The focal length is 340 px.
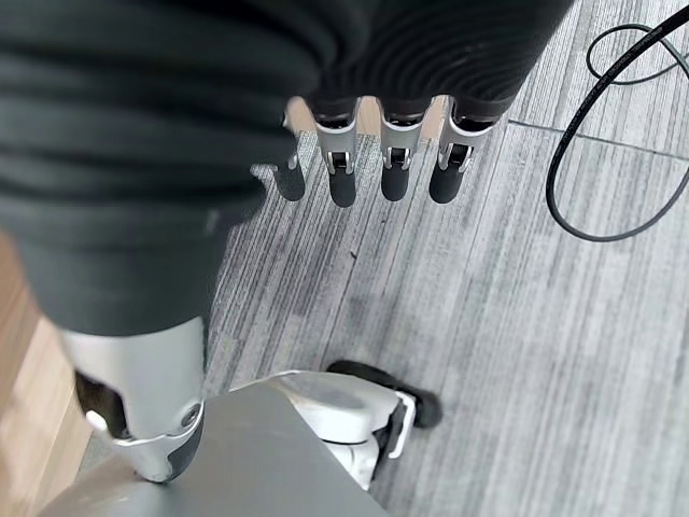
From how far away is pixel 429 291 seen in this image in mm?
538

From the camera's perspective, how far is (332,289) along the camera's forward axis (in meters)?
0.562

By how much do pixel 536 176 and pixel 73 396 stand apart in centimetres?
80.7

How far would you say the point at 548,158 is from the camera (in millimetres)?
548

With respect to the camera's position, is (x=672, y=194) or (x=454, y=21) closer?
(x=454, y=21)

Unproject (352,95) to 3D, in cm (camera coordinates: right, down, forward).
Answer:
(0.6, -4.5, 8.6)

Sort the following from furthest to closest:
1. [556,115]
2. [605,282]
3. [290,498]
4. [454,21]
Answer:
[556,115], [605,282], [290,498], [454,21]

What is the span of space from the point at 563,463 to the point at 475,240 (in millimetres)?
335

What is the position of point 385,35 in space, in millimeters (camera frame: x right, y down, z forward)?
(11, -44, 62)

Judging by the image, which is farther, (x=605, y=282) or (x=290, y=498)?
(x=605, y=282)

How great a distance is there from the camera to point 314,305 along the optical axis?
56.1 centimetres

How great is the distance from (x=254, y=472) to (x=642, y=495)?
59.9 cm

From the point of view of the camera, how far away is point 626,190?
1.720 ft

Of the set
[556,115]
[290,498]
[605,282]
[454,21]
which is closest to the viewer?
[454,21]

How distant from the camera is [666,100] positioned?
54.0 cm

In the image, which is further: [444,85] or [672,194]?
[672,194]

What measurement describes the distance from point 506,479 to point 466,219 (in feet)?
1.256

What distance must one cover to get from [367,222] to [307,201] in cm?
11.2

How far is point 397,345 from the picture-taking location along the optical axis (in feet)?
1.741

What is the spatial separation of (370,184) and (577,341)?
39.2 centimetres

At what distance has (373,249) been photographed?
564 mm

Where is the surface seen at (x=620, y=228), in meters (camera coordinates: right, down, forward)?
(0.441, -0.070, 0.515)

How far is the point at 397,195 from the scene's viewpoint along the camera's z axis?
0.198m
